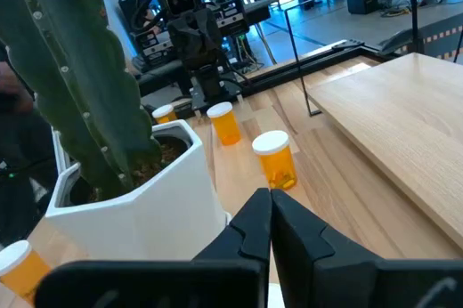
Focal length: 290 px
(1) If someone blew on the white pot @ [156, 223] from the side facing the middle of the photo, which way would it drift in the image, left or right?
Solution: Left
(2) Suppose the white pot @ [156, 223] and a cup placed at the exact middle of the image trade positions. Which way does the cup travel, right or left?
Solution: Left
(3) If the gripper shifted slightly left, as seen from its camera, would its distance to the round white cap @ [12, 255] become larger or smaller?
Solution: Smaller
